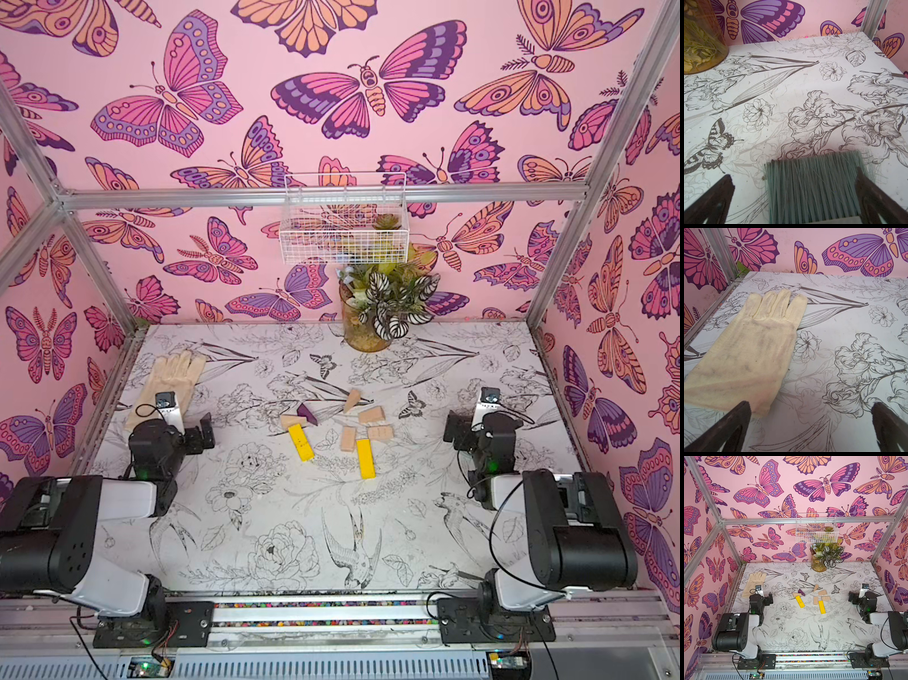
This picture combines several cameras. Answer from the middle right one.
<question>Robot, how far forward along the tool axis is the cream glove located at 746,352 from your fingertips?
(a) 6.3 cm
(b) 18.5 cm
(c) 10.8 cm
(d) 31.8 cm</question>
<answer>c</answer>
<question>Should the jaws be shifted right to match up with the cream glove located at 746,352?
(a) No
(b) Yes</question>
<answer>a</answer>
